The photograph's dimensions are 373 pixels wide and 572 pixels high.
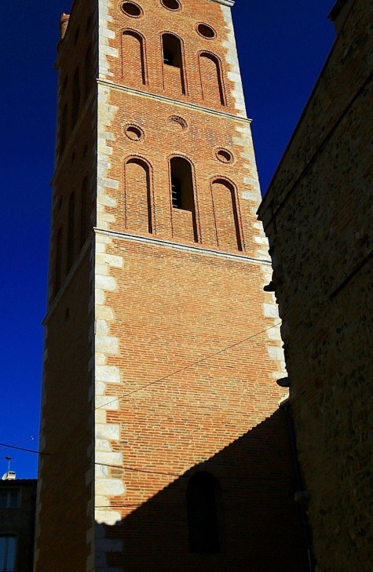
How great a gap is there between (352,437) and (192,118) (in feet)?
42.1

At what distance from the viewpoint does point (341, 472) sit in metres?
7.33

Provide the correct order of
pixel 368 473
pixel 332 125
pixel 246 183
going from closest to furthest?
1. pixel 368 473
2. pixel 332 125
3. pixel 246 183

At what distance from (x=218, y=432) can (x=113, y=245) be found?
442 cm

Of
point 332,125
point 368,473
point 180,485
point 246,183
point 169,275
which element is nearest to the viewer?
point 368,473

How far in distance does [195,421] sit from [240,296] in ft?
10.8

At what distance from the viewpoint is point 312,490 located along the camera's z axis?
784 centimetres

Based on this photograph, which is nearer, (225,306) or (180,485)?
(180,485)

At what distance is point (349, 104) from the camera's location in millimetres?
8087

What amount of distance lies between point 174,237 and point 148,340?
298 centimetres

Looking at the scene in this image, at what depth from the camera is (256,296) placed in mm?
15470

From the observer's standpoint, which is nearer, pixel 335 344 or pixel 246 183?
pixel 335 344

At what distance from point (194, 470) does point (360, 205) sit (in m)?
6.69

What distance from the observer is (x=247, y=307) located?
1517 centimetres

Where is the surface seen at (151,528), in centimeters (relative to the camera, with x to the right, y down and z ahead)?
(-56, 394, 1170)

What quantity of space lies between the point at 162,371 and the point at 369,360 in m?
6.85

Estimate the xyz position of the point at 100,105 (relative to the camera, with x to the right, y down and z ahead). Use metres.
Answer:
(-2.09, -4.41, 17.32)

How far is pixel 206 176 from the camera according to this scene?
17397 mm

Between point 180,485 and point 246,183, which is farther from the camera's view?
point 246,183

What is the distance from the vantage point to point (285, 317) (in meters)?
8.85

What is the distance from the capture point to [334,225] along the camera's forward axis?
26.3 ft

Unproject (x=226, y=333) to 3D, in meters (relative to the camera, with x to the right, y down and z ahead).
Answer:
(0.82, 0.97, 14.52)

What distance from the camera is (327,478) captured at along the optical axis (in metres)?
7.58
